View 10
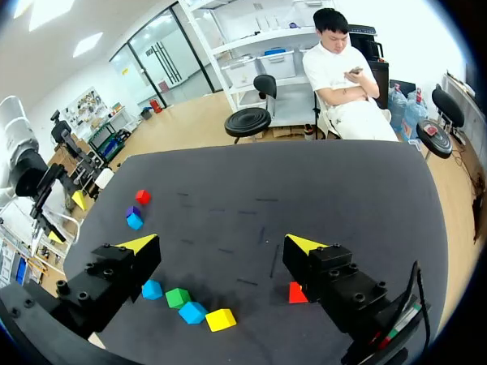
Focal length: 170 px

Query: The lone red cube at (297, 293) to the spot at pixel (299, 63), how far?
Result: 1553 mm
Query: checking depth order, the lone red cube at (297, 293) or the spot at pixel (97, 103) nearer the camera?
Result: the lone red cube at (297, 293)
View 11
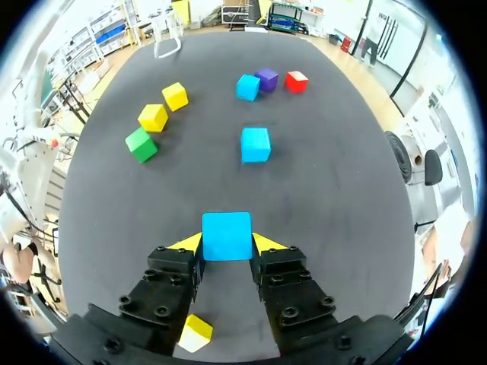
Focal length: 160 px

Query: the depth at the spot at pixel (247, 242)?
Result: 91 mm
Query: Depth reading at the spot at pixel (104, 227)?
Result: 158 mm
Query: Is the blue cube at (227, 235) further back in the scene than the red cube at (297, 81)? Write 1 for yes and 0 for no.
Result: 0
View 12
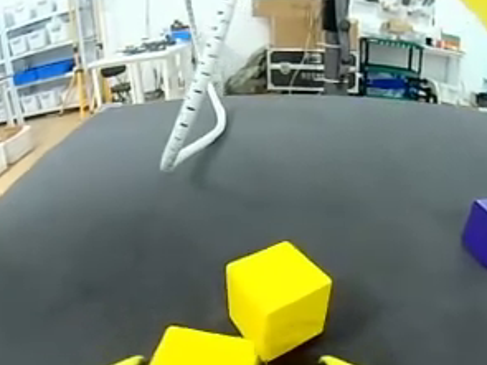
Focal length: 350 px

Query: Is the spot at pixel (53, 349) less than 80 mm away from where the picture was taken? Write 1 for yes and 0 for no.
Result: 0
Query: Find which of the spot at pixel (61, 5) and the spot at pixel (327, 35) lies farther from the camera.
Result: the spot at pixel (61, 5)
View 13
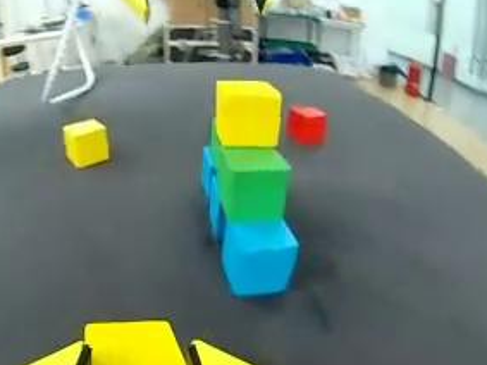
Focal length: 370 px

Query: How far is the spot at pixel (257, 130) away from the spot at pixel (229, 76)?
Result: 440 mm
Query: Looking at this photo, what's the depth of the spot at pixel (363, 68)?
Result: 4600 mm
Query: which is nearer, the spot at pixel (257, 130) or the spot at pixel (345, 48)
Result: the spot at pixel (257, 130)
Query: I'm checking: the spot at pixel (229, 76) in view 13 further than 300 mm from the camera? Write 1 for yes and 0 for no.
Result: 1
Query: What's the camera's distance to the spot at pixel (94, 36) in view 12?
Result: 3818 mm
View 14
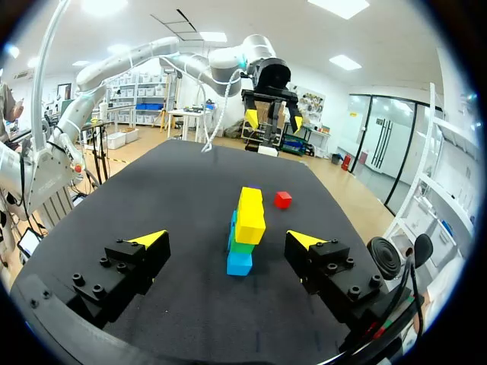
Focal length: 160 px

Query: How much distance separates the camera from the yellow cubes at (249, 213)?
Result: 198 mm
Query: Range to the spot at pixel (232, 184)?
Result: 441 mm
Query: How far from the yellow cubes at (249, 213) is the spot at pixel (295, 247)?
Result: 118 mm
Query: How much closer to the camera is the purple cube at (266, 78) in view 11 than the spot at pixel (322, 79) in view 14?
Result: 3274 mm
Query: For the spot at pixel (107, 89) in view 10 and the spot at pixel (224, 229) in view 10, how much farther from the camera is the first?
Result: 2768 mm
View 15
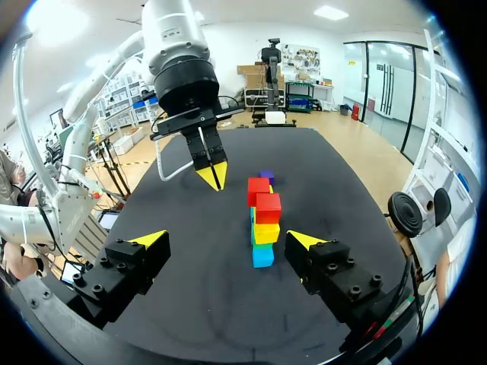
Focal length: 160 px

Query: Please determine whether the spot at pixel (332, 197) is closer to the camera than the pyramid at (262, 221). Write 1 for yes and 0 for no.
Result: 0
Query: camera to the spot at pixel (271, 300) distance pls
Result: 185 mm
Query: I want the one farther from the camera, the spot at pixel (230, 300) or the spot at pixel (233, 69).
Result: the spot at pixel (233, 69)
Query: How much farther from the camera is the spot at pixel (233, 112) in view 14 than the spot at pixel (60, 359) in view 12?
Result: 3894 mm
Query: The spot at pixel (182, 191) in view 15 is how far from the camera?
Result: 400 mm
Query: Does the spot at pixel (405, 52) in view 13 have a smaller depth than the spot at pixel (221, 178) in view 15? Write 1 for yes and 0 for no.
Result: 0
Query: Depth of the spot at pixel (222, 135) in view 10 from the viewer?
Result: 2019 mm
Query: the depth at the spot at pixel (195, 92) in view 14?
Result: 3924 mm
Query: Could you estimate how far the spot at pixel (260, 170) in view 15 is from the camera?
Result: 450 mm
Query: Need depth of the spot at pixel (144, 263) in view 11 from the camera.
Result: 145 mm
